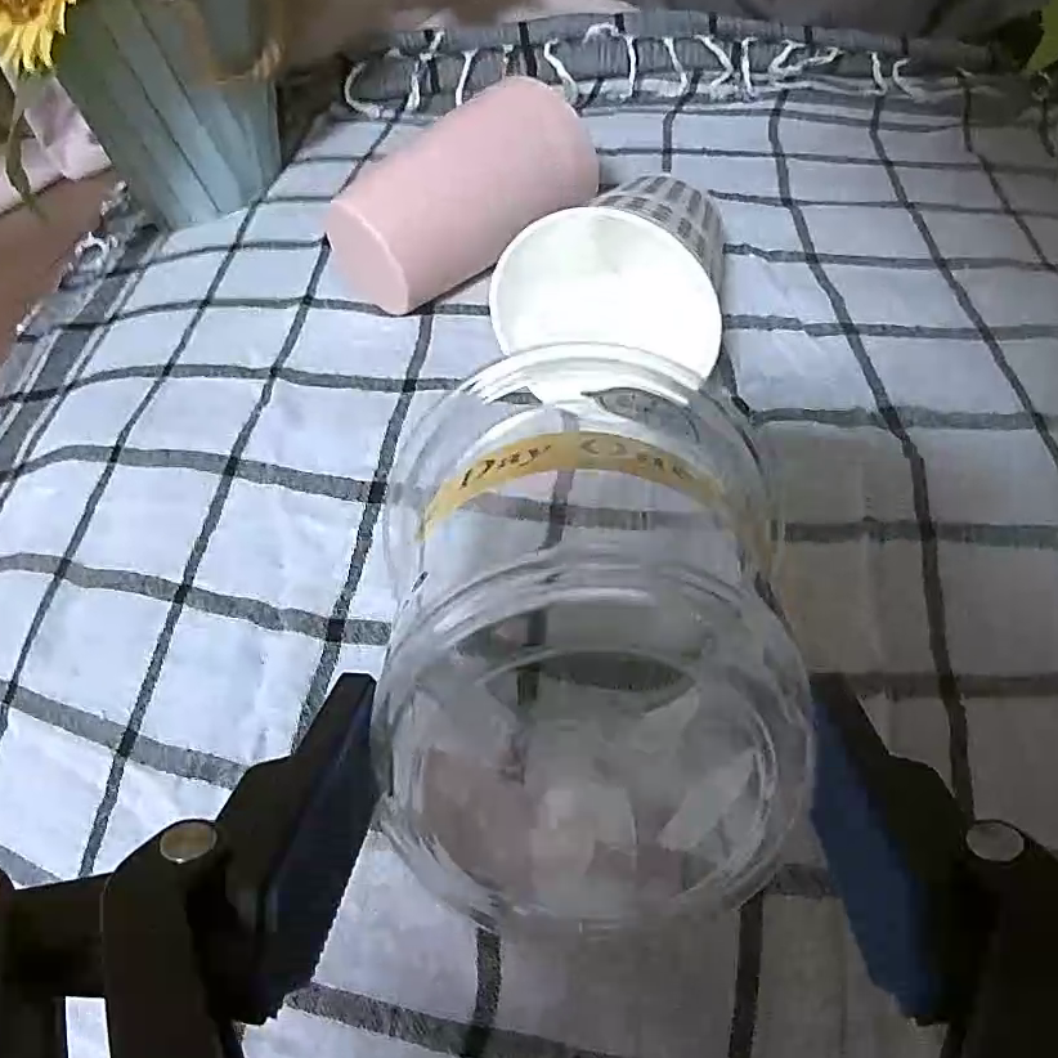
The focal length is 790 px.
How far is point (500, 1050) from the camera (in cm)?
14.4
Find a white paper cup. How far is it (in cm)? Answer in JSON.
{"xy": [623, 267], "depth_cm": 23.2}
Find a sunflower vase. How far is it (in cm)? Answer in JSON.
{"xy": [165, 70], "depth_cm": 33.4}
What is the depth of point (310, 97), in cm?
47.7
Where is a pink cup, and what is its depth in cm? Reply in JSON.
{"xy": [422, 220], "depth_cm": 29.7}
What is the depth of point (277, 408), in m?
0.289
